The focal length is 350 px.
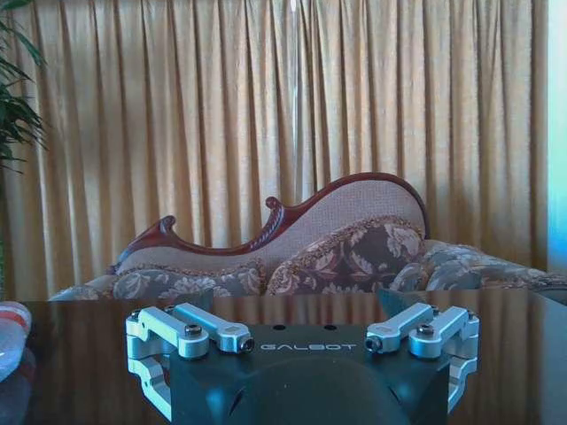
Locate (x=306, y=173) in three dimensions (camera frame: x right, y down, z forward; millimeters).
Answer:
(183, -278, 2321)

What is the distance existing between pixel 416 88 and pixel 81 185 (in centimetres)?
236.7

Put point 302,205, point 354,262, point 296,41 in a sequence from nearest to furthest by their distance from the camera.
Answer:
point 354,262 → point 302,205 → point 296,41

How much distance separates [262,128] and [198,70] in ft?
1.914

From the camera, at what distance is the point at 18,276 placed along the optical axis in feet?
7.920

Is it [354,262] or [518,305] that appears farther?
[354,262]

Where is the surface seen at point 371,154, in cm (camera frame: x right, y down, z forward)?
(62.1, -40.7, 233.8)

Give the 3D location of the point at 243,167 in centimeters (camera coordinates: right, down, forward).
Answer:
(-24.4, -31.6, 233.3)

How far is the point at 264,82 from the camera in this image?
2289 mm

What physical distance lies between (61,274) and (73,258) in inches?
5.80

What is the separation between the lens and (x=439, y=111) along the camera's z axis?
2.301 meters

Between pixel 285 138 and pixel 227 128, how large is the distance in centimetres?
39.7

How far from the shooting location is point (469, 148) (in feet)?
7.565

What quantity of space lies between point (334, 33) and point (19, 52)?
2125 millimetres

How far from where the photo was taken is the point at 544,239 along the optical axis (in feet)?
7.435

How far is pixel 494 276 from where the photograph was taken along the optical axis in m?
1.039

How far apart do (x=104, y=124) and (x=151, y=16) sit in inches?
30.94

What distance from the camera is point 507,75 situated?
2284mm

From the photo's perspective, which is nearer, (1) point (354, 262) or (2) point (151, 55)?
(1) point (354, 262)

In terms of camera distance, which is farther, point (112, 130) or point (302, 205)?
point (112, 130)

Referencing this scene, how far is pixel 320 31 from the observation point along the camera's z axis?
2292mm

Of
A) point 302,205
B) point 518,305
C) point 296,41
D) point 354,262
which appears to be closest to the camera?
point 518,305

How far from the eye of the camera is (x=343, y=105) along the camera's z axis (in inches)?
91.73
